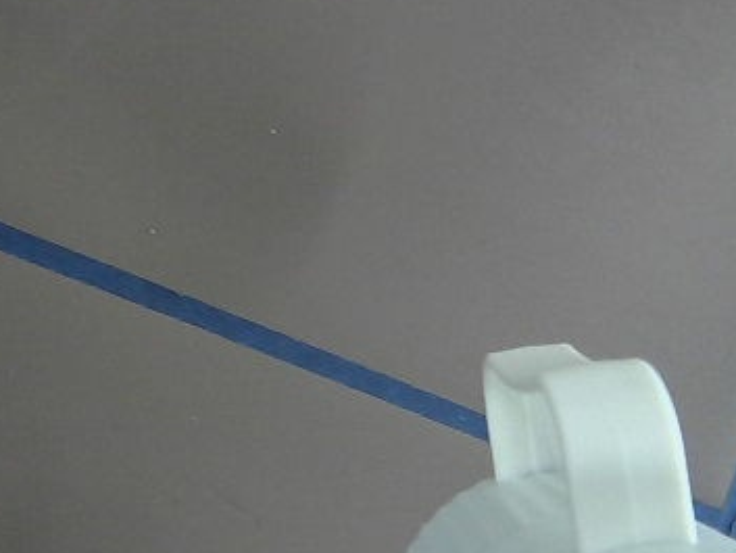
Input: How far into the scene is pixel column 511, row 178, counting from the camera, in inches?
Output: 16.1 in
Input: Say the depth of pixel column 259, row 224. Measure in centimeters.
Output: 38.2 cm
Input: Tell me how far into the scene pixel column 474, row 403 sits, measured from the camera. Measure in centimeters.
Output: 40.4 cm
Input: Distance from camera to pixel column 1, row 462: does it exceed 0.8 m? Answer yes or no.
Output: no
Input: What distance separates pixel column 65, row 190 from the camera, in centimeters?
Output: 36.4 cm
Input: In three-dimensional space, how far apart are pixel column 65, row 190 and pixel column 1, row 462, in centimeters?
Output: 10.4 cm
